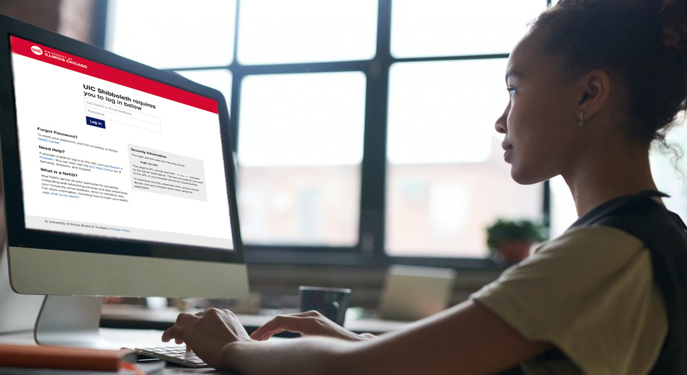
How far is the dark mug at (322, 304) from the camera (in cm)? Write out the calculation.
Endpoints: (299, 306), (347, 306)
Physical span ~ 9.7 cm
Span in the image = 347 - 299 = 48 px
Focal length ~ 600 px
Distance from the camera = focal length * physical span / span in the image = 600 * 9.7 / 48 = 121.2 cm
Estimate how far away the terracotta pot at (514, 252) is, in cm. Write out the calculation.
Endpoints: (496, 249), (531, 248)
Physical span ~ 19.7 cm
Span in the image = sqrt((531 - 496)**2 + (249 - 248)**2) = 35 px
Distance from the camera = focal length * physical span / span in the image = 600 * 19.7 / 35 = 337.7 cm
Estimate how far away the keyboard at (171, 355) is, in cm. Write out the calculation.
Endpoints: (133, 349), (209, 366)
Physical span ~ 10.5 cm
Span in the image = sqrt((209 - 133)**2 + (366 - 349)**2) = 78 px
Distance from the camera = focal length * physical span / span in the image = 600 * 10.5 / 78 = 80.8 cm
